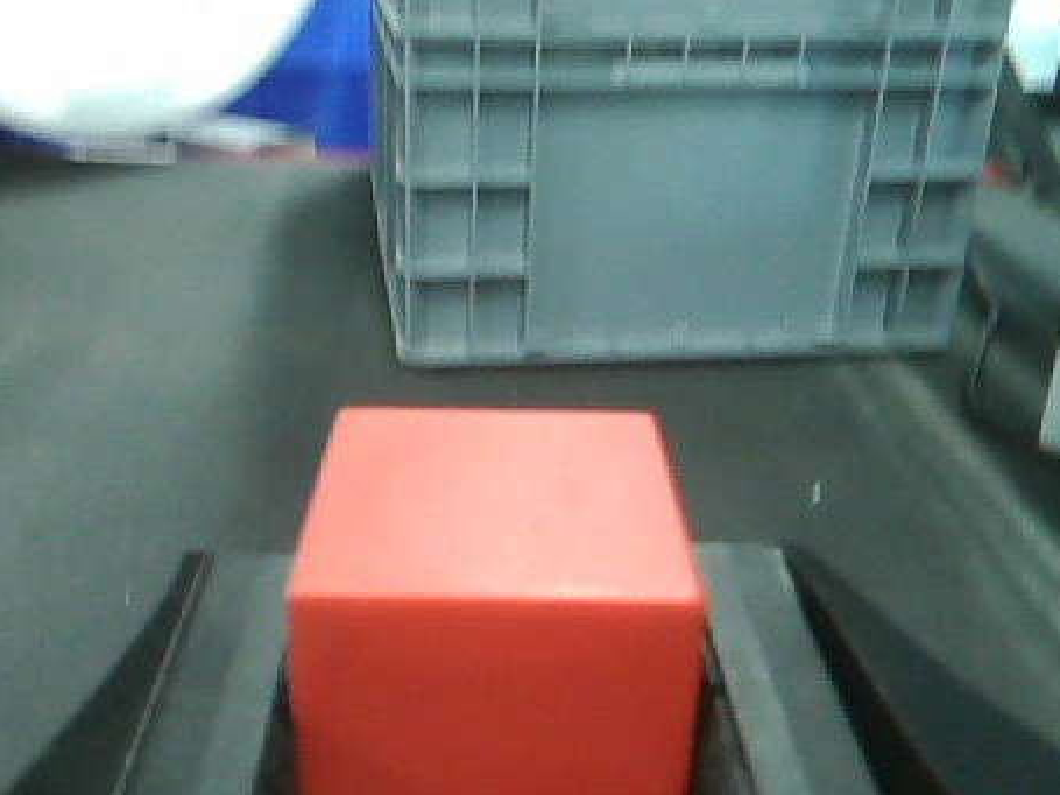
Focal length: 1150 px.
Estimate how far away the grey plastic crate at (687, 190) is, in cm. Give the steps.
Real size ≈ 21.0 cm
Endpoints: (686, 355), (688, 47)
Size in the image = √((688 - 686)² + (355 - 47)²) = 308 px
Depth = focal length × real size / size in the image = 1150 × 21.0 / 308 = 78.4 cm
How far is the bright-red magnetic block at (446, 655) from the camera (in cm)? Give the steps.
Real size ≈ 3.2 cm
Endpoints: (288, 652), (703, 660)
Size in the image = √((703 - 288)² + (660 - 652)²) = 415 px
Depth = focal length × real size / size in the image = 1150 × 3.2 / 415 = 8.9 cm
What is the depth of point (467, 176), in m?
0.74
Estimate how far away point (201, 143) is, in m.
1.50
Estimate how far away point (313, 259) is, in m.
1.00
